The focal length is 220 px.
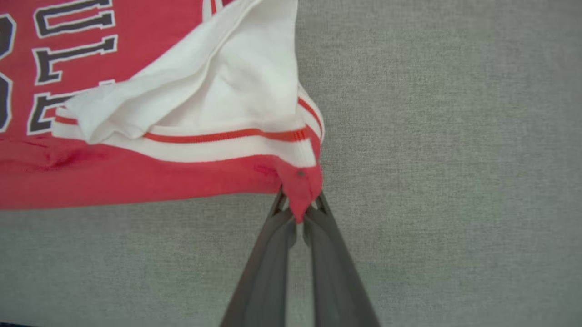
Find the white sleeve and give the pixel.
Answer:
(227,77)

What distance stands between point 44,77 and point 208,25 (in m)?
0.123

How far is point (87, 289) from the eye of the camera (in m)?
0.151

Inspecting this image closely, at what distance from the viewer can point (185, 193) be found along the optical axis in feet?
0.381

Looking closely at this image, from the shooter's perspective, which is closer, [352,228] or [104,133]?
[104,133]

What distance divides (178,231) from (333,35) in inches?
6.27

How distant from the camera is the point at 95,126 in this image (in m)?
0.101

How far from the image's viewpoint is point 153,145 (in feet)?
0.370

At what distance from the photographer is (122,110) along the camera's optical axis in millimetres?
106

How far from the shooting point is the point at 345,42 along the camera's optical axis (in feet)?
0.459

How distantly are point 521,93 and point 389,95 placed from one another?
0.089 metres

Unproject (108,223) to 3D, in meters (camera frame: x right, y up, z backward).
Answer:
(-0.120, -0.039, -0.144)

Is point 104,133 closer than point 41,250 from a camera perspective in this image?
Yes

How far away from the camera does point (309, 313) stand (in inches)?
5.72

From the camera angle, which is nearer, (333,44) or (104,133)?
(104,133)

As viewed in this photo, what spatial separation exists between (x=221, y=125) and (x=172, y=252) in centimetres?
9.5

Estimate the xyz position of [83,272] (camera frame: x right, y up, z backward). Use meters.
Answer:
(-0.144, -0.075, -0.149)

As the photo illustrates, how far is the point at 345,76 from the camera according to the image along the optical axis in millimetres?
139
